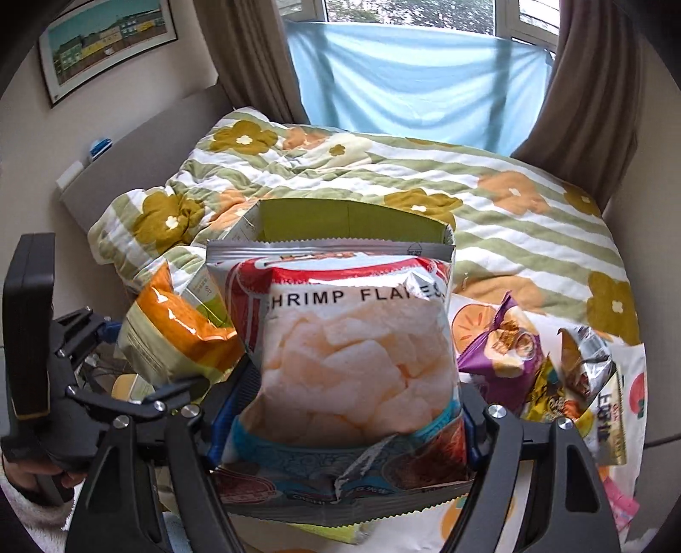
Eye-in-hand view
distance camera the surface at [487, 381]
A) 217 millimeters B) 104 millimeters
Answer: A) 217 millimeters
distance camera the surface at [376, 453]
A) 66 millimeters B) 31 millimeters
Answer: A) 66 millimeters
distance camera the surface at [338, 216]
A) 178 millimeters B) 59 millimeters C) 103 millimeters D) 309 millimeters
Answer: D) 309 millimeters
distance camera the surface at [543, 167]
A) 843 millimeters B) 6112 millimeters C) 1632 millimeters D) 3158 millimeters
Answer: A) 843 millimeters
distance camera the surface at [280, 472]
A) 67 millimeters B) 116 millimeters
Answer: A) 67 millimeters
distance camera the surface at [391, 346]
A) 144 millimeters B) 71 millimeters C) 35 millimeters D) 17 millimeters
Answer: B) 71 millimeters
